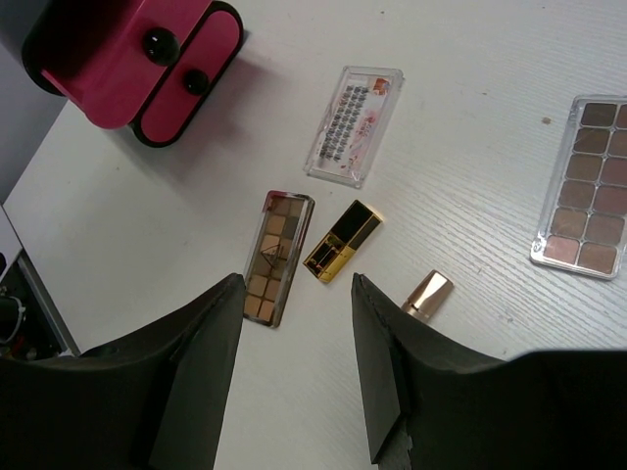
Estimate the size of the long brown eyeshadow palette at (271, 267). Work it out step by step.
Real span ~ 13.0 cm
Endpoints: (257, 321), (292, 193)
Span in pixels = sqrt((292 - 257)**2 + (321 - 193)**2) = 133 px
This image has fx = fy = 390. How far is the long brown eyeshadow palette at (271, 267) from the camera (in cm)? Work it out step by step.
Distance = focal length * real span / span in pixels = 390 * 13.0 / 133 = 38.1 cm
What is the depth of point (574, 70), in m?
0.295
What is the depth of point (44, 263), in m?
0.585
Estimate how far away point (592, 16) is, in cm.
29.9
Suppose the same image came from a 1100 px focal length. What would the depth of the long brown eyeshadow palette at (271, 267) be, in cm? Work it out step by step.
Distance = focal length * real span / span in pixels = 1100 * 13.0 / 133 = 107.5 cm
